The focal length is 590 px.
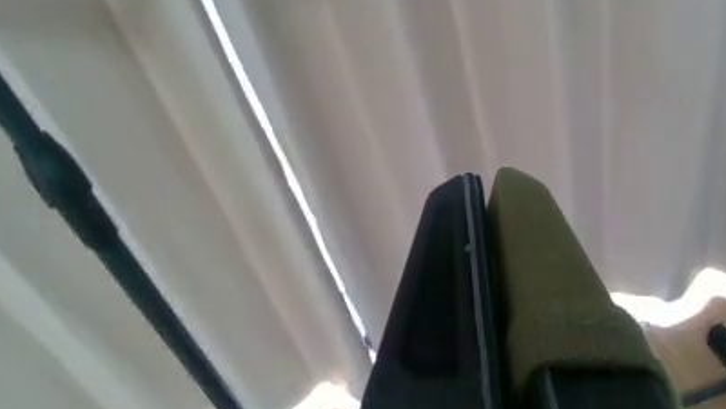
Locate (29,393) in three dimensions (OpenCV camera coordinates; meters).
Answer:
(-0.541, 0.311, 1.034)

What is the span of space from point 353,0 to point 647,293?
755mm

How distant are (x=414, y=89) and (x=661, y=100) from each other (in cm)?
36.5

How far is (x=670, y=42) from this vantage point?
0.752 m

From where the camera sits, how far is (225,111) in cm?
74.8

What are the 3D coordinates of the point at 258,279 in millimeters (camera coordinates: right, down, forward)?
(-158, 115, 940)

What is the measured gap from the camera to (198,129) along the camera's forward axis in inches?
30.32

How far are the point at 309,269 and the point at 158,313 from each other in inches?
14.61

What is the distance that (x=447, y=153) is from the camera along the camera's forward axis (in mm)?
808

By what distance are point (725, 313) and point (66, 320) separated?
44.25 inches

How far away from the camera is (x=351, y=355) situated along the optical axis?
3.366ft

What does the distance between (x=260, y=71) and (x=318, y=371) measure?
57.8 cm

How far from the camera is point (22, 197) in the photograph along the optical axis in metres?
0.809

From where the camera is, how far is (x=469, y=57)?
74.4 cm

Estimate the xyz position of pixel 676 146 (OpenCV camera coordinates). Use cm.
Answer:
(47.5, -9.0, 84.9)

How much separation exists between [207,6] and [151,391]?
0.696m

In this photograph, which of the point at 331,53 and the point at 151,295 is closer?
the point at 151,295

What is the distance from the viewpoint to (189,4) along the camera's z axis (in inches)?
26.23

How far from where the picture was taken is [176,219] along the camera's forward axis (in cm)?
84.5

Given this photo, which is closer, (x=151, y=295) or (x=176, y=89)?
(x=151, y=295)
